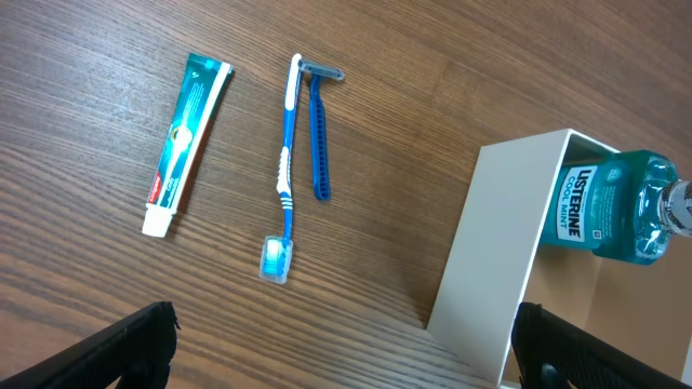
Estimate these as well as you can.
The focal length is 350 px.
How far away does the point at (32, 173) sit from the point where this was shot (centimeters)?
About 25 cm.

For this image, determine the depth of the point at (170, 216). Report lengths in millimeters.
It's roughly 261 mm from the lens.

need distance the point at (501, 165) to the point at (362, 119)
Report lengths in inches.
Roughly 5 in in a straight line.

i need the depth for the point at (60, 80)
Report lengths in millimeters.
The camera is 257 mm from the point at (60, 80).

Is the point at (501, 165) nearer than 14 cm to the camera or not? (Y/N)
N.

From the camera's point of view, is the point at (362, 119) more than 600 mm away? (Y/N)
N.

